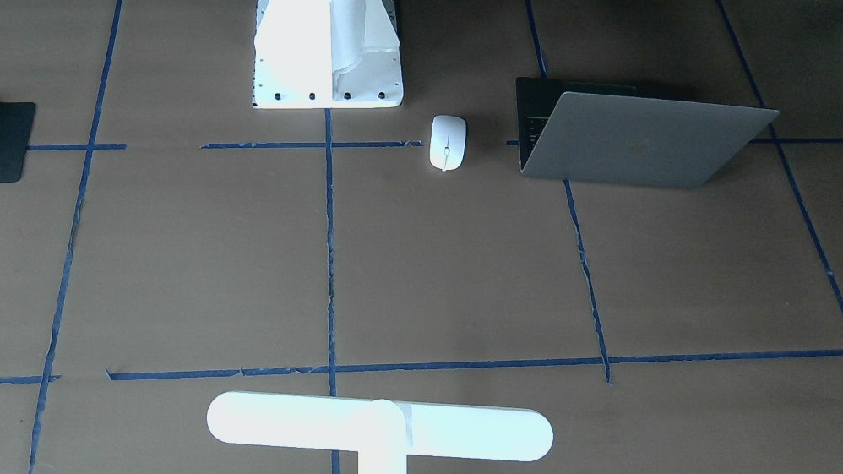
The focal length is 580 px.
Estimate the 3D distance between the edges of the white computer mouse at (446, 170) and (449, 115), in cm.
10.9
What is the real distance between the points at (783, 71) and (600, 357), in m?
0.739
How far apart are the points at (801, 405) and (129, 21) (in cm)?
129.3
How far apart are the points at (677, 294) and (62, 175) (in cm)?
100.7
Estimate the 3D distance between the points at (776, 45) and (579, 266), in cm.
67.7
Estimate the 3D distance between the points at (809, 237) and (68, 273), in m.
1.185
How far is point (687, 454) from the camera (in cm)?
80.9
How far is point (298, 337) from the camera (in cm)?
85.2
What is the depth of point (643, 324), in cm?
88.6
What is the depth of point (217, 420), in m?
0.461
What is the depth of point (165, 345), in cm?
84.1
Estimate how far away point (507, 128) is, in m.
1.024
